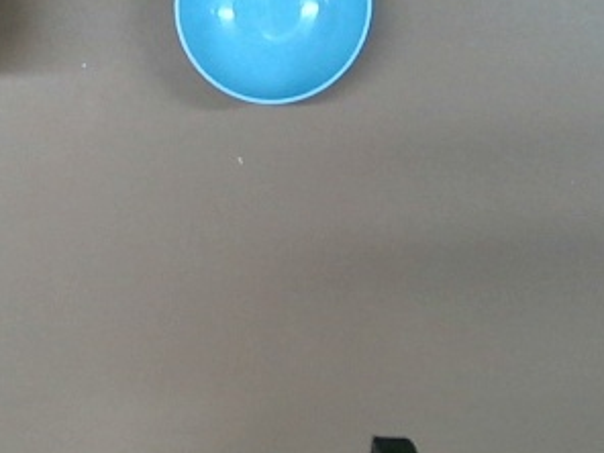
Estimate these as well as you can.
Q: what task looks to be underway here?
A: Not clear from this frame; no object is visibly being handled, though a bowl is in view.
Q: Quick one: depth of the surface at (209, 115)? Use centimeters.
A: 60.2
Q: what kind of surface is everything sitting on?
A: plain flat greyish-brown surface
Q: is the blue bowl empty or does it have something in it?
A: looks empty, from the part in view
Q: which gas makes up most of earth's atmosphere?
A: nitrogen
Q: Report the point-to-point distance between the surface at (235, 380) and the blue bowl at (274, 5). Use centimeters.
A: 29.7
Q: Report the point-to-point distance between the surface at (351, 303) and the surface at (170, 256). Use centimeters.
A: 14.9
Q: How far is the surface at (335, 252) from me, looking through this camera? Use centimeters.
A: 63.3
